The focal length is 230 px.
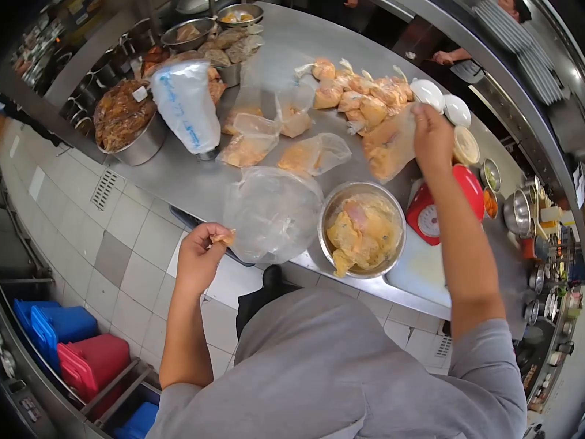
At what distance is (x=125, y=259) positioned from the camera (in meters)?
1.27

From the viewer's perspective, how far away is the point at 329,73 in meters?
0.62

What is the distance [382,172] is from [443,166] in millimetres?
167

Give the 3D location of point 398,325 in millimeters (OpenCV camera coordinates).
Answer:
(803, 822, 1461)

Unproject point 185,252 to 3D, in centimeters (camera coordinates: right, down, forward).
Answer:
(-17.1, 5.1, 32.6)

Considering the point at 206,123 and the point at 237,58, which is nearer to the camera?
the point at 206,123

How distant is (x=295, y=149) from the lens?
53.4cm

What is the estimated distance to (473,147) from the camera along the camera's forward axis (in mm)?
614

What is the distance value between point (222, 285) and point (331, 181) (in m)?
1.13

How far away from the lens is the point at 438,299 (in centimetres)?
56.7

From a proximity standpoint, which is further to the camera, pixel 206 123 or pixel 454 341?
pixel 206 123

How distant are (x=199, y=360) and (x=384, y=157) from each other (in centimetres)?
53.8

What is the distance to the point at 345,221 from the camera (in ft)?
1.71

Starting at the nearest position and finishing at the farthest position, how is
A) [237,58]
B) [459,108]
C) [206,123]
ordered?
[206,123] < [237,58] < [459,108]

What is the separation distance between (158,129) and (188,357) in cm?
51.9

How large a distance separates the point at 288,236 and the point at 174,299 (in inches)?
11.05

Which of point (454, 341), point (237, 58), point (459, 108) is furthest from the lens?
point (459, 108)

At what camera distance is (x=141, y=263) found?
128.5cm

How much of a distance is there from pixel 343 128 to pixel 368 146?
9.42 inches

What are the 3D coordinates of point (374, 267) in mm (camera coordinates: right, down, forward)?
(196, 115, 509)

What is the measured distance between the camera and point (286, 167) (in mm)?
563

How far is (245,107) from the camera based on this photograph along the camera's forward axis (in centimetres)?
52.4

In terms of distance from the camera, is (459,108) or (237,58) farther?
(459,108)
